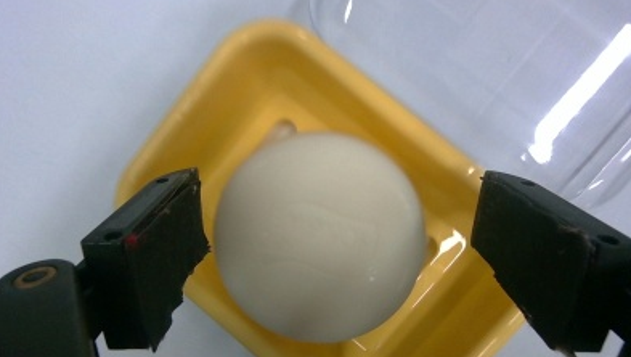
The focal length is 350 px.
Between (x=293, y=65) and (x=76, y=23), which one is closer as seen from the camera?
(x=293, y=65)

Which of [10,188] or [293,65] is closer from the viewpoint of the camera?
[293,65]

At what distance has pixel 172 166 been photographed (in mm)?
124

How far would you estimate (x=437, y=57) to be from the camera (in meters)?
0.139

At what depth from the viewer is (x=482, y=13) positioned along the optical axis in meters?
0.137

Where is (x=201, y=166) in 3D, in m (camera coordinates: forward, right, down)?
(0.136, -0.045, -0.005)

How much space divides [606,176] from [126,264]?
16.5 cm

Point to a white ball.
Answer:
(320,233)

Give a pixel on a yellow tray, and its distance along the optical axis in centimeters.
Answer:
[207, 131], 12.7 centimeters

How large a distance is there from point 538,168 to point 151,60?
166 millimetres

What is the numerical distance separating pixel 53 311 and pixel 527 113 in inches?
6.17

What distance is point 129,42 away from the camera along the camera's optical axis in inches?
5.88

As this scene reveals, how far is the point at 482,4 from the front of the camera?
137mm

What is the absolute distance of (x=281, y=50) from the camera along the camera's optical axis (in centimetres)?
11.5

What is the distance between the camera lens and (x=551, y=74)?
0.136m

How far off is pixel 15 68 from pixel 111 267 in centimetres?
15.3

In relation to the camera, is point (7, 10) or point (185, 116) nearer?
point (185, 116)

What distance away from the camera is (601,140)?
0.447ft

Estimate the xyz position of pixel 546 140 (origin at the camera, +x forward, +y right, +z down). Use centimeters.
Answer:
(13.8, 9.0, -1.5)

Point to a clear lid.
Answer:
(480, 58)
